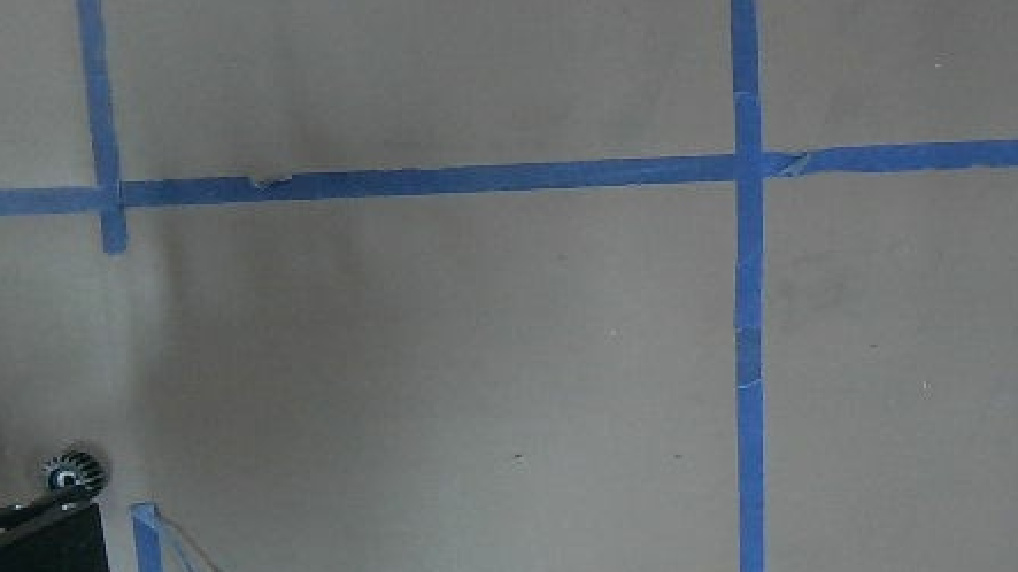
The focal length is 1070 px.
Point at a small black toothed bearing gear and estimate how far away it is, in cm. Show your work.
Position in the image: (72, 467)
Edge pixels: (42, 467), (106, 474)
Size in pixels = sqrt((106 - 42)**2 + (474 - 467)**2) = 64 px
True size ~ 2.5 cm
Distance from the camera = focal length * true size / size in pixels = 1070 * 2.5 / 64 = 41.8 cm
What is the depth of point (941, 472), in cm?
43.0
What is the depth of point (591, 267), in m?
0.42
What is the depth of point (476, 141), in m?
0.41
